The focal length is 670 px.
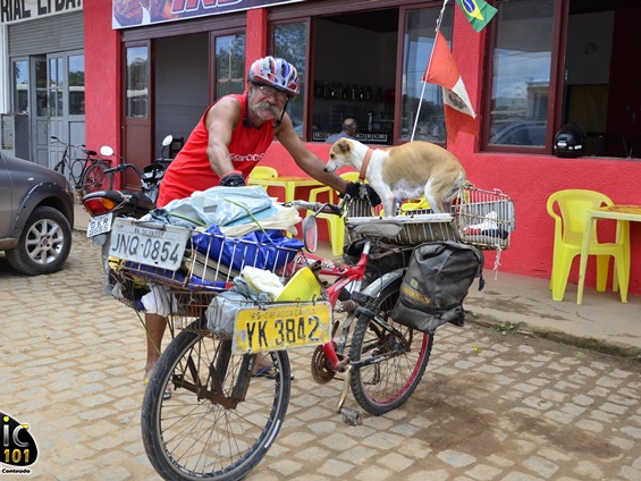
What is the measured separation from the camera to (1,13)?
14114 mm

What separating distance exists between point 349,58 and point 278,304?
1133 cm

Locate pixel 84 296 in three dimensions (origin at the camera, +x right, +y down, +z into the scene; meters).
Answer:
(-2.20, 0.52, 6.25)

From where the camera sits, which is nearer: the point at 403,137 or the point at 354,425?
the point at 354,425

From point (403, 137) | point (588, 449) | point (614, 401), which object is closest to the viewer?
point (588, 449)

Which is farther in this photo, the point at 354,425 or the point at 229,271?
the point at 354,425

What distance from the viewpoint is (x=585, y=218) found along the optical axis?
612 cm

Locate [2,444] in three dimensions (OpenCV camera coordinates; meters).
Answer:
(-1.53, 0.98, 3.21)

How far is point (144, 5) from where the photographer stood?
10681mm

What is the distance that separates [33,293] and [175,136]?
772cm

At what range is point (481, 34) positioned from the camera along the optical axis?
705cm

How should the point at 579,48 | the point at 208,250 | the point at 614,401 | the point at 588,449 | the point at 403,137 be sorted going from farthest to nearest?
the point at 579,48 → the point at 403,137 → the point at 614,401 → the point at 588,449 → the point at 208,250

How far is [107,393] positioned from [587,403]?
288 centimetres

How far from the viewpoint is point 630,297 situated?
6.24 m

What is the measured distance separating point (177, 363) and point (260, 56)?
23.2 feet

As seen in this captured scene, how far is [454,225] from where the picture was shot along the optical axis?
137 inches

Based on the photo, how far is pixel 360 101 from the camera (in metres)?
13.3

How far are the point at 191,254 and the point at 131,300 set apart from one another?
1.76 ft

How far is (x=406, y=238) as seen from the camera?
139 inches

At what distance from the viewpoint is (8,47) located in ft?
46.7

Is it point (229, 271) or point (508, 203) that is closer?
point (229, 271)

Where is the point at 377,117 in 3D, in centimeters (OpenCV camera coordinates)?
(113, -245, 1340)

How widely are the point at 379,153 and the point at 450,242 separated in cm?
225
